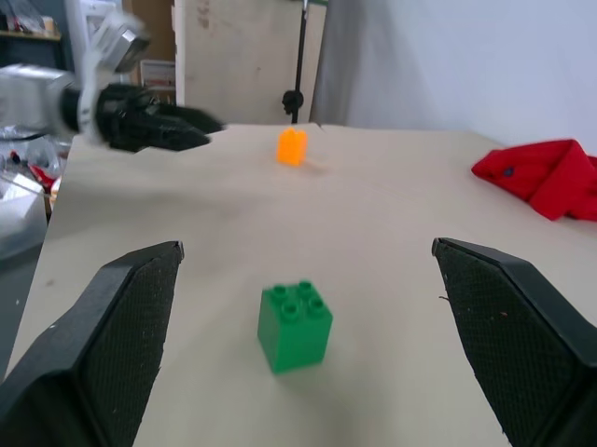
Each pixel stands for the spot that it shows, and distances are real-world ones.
- What distance separates the point at column 254, row 364 from the point at column 290, row 97?
- approx 0.990 metres
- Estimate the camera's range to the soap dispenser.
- I don't see any soap dispenser in this image.
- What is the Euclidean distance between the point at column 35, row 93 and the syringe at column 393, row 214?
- No syringe in view, so I can't say.
- Tell me the distance from the viewpoint to the point at column 329, row 425.
- That's 0.188 metres.
